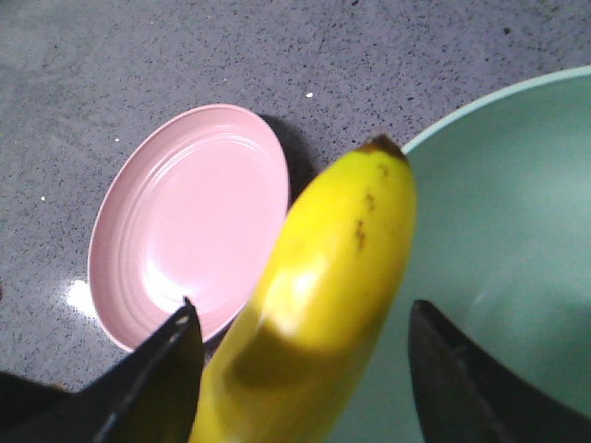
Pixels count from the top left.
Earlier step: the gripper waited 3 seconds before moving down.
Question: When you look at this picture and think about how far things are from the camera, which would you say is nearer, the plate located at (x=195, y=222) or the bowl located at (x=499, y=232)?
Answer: the bowl

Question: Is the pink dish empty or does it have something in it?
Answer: The pink dish looks empty.

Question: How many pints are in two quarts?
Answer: Four pints.

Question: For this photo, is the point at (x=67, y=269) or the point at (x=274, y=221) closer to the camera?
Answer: the point at (x=274, y=221)

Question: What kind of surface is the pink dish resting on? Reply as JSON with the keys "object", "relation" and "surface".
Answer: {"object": "pink dish", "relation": "on", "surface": "dark speckled surface"}

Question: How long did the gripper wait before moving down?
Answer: It waited 3 seconds.

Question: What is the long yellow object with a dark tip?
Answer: It looks like a banana.

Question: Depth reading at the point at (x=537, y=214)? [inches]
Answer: 8.2 inches

